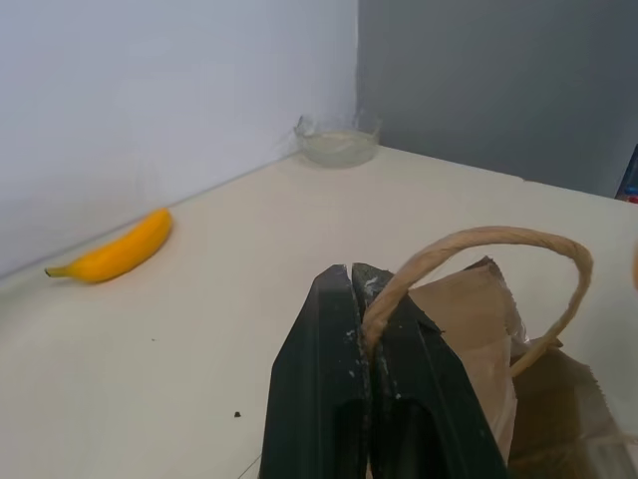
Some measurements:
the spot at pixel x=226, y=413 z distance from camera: 29.7 centimetres.
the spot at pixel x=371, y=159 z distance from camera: 70.8 centimetres.
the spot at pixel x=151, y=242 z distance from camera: 48.6 centimetres.
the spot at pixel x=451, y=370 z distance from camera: 6.2 centimetres.
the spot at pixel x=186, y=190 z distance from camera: 61.4 centimetres.
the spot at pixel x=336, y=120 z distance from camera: 79.1 centimetres.
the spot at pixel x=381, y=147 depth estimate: 75.4 centimetres.
